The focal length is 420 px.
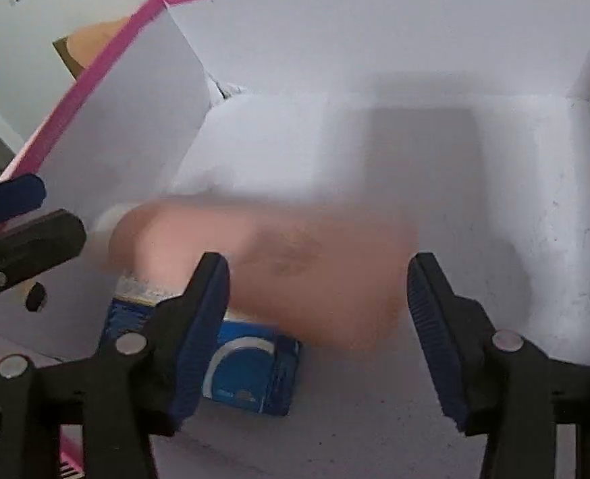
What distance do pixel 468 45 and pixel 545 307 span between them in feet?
0.477

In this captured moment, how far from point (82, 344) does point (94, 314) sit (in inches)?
0.85

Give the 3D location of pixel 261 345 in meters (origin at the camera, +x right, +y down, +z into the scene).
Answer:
(-0.015, 0.047, 0.179)

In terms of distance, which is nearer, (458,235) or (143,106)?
(458,235)

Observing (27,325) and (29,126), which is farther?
(29,126)

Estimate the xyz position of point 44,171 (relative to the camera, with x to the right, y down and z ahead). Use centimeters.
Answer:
(-13.9, -3.1, 19.8)

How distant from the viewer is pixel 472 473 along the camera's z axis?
142mm

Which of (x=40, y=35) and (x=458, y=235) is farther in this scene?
(x=40, y=35)

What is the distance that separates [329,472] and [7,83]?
109.6 centimetres

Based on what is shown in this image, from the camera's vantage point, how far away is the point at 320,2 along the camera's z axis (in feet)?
0.676

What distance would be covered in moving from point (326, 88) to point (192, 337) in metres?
0.226

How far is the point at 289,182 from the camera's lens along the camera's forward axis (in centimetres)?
25.1

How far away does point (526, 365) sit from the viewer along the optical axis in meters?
0.070

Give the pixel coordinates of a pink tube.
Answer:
(279, 268)

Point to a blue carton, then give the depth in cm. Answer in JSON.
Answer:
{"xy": [252, 370], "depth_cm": 17.5}

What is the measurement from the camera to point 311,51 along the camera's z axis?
0.798 ft

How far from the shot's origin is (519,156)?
0.200m

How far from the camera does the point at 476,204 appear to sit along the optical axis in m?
0.198

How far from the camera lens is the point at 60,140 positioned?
0.203 metres
